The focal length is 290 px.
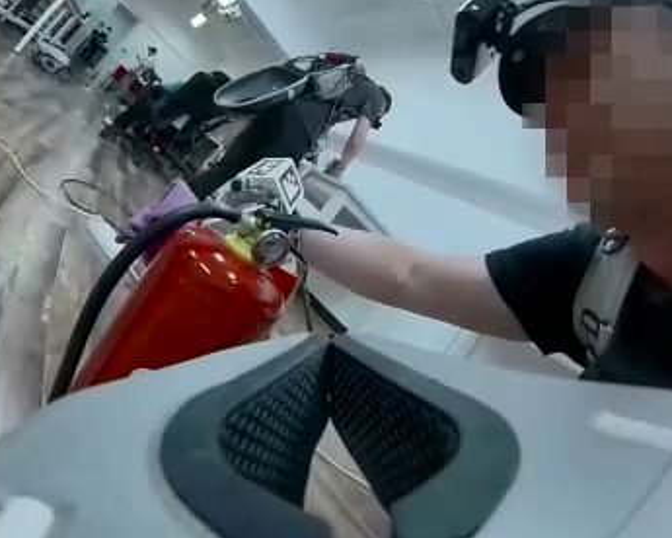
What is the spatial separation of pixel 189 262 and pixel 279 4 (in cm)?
398.5

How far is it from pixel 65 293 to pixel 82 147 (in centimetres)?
139.6

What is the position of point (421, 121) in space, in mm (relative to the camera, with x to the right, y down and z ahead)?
(754, -1226, 2245)

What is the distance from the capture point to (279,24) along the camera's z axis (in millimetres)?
2742

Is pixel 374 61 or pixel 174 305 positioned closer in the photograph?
pixel 174 305

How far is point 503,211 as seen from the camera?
178.7 cm

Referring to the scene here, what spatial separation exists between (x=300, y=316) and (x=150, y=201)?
1193 millimetres

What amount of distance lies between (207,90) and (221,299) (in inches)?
91.98

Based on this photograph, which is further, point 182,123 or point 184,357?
point 182,123

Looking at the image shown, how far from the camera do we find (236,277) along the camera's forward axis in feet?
0.764

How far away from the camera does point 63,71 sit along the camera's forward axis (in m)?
2.137

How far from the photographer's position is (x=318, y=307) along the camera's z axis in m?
2.314

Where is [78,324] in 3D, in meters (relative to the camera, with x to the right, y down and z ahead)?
(-0.205, 0.057, 0.198)

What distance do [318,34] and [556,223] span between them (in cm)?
361.4

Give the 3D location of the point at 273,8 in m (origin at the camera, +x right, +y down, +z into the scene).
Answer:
(-0.753, -3.077, 2.587)

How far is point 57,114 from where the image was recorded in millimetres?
1291

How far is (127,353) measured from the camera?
21.7 cm

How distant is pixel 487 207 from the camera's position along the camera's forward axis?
1852mm

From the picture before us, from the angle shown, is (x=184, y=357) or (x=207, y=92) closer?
(x=184, y=357)

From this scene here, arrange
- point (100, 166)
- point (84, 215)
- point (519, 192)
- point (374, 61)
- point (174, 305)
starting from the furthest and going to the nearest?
point (374, 61) → point (519, 192) → point (100, 166) → point (84, 215) → point (174, 305)

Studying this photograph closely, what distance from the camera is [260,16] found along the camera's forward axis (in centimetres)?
255.8

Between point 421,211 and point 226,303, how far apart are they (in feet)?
6.773

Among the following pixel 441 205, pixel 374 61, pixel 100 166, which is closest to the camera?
pixel 100 166
